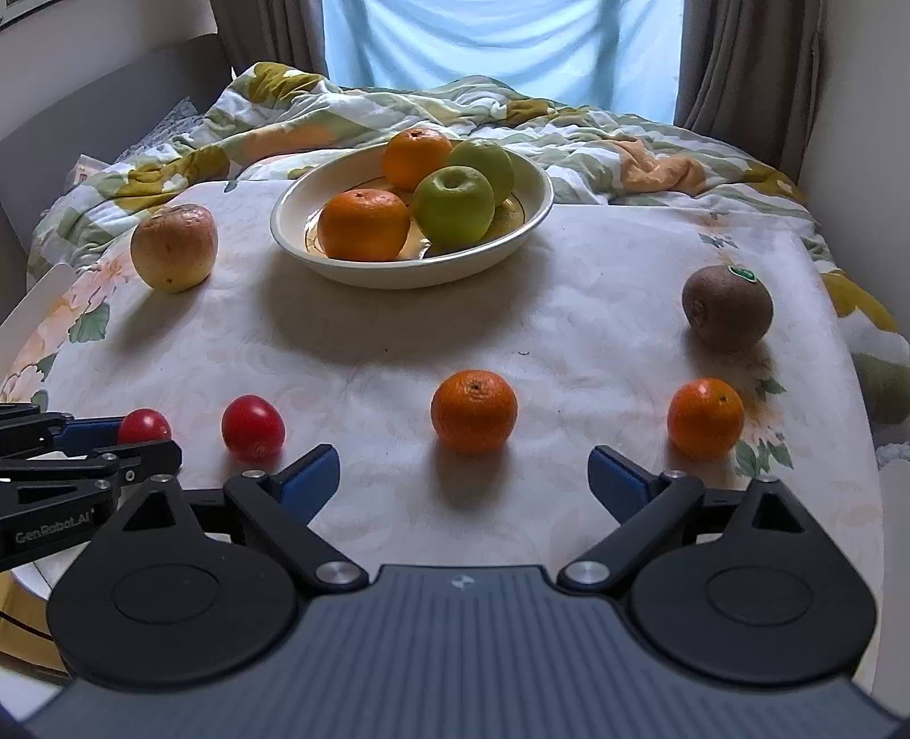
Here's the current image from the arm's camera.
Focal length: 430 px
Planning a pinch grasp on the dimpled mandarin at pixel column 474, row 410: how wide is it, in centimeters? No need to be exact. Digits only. 4
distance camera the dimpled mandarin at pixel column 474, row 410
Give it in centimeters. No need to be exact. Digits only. 17
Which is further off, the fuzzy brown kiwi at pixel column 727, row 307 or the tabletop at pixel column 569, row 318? tabletop
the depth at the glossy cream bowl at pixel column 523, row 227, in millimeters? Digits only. 236
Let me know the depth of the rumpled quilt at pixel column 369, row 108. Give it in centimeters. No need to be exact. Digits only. 86
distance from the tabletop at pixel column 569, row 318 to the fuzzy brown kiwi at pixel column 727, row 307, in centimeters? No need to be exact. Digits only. 9
